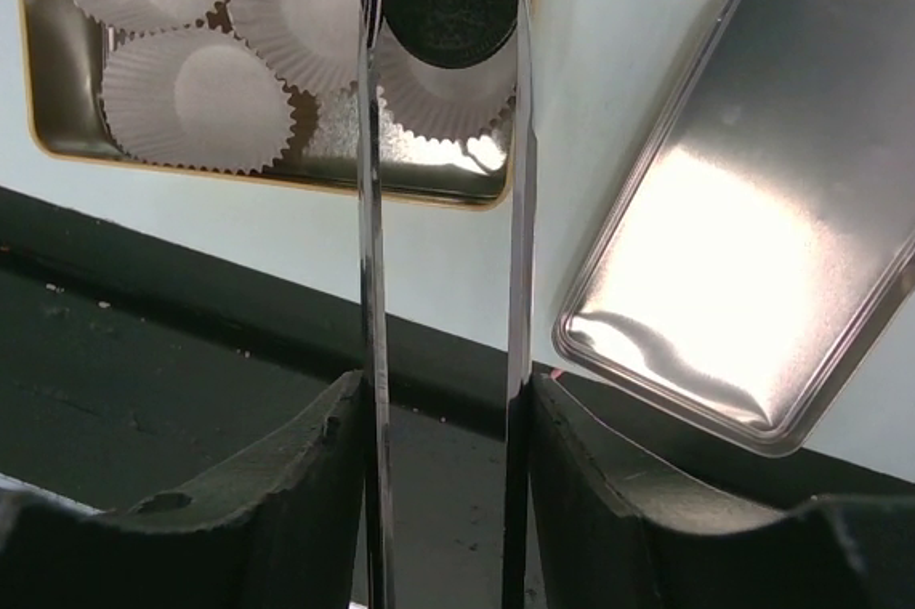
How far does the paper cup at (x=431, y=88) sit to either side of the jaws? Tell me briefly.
0.3 in to the left or so.
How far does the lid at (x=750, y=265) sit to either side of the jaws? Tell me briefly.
5.0 in to the right or so.
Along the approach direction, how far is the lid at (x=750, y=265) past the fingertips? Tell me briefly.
Approx. 3.9 in.
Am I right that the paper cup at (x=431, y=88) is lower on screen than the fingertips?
No.
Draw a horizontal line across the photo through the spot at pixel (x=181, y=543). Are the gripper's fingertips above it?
Yes.
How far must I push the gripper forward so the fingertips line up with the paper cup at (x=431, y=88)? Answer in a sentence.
I'd say 5.5 in.
